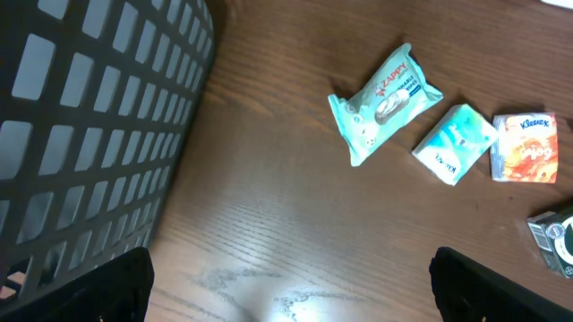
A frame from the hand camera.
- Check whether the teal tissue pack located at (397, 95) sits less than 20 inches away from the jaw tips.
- yes
